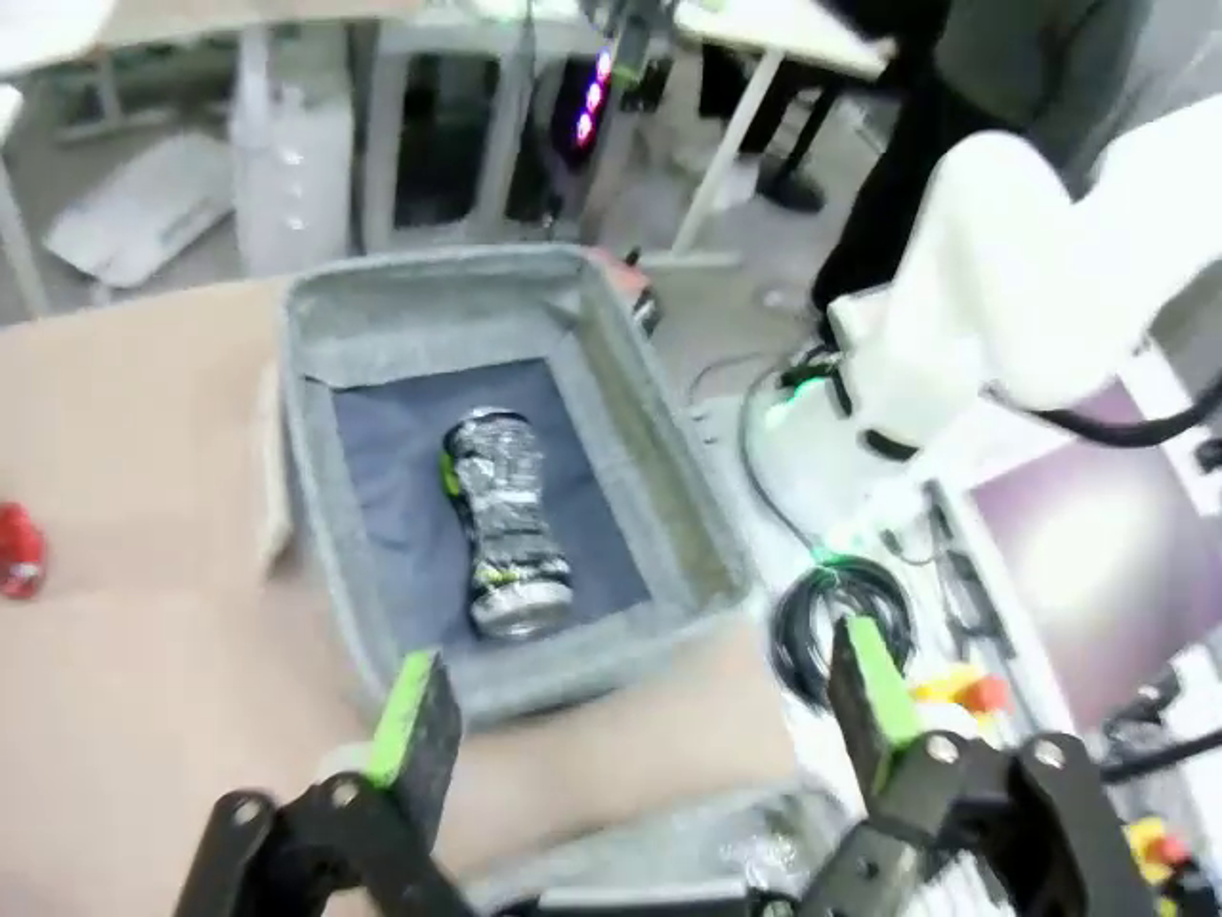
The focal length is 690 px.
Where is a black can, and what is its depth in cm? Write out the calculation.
Position in the image: (501, 522)
Edges: (485, 409), (528, 636)
Apparent size = √((528 - 485)² + (636 - 409)²) = 231 px
True size ≈ 13.8 cm
Distance = focal length × true size / apparent size = 690 × 13.8 / 231 = 41.2 cm
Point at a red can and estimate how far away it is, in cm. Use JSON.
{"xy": [16, 551], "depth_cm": 30.2}
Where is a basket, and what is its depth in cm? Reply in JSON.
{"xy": [650, 480], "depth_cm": 46.5}
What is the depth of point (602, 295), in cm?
46.7
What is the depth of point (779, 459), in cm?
65.6
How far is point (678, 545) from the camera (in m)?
0.45
